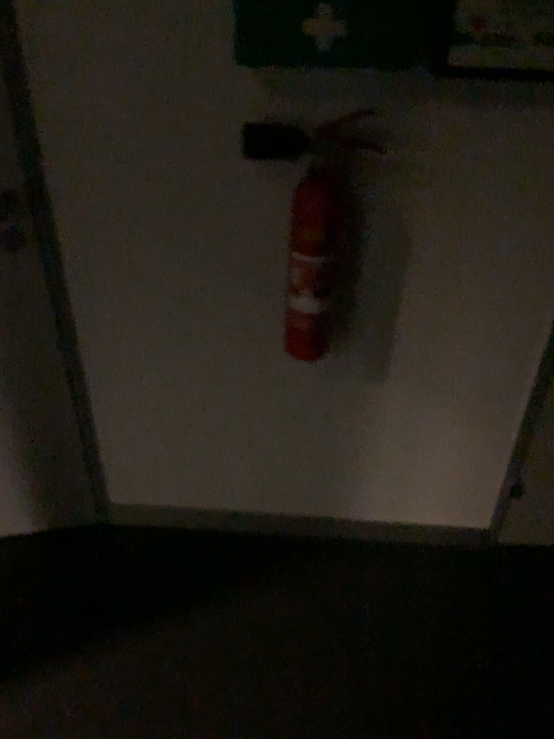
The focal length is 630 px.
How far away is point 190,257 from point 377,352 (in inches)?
19.9

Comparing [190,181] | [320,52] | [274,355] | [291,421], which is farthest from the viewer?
[291,421]

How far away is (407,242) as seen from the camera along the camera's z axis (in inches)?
53.7

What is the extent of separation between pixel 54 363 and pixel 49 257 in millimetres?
293

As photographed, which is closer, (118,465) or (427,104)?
(427,104)

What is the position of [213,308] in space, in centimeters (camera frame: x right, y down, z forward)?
(-15, -12, 148)

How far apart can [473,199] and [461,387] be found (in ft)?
1.62

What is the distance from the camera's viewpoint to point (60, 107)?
48.5 inches

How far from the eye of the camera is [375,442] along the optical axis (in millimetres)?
1696

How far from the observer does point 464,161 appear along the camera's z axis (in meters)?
1.26

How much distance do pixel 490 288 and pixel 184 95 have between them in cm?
78

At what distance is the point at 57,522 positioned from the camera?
1.87m

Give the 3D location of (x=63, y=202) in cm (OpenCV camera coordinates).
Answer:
(-45, -34, 134)

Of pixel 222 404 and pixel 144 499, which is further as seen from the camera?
pixel 144 499

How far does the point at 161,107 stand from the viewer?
48.1 inches

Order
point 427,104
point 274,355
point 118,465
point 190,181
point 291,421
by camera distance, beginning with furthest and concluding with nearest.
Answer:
point 118,465
point 291,421
point 274,355
point 190,181
point 427,104

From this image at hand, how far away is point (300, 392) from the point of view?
1614mm

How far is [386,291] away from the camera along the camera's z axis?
4.70ft

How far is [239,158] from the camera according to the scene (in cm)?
127

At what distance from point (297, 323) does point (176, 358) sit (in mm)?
351

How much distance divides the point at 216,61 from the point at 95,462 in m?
1.12

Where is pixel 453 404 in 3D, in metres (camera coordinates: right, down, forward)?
(0.46, 0.11, 1.61)

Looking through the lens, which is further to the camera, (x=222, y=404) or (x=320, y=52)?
(x=222, y=404)
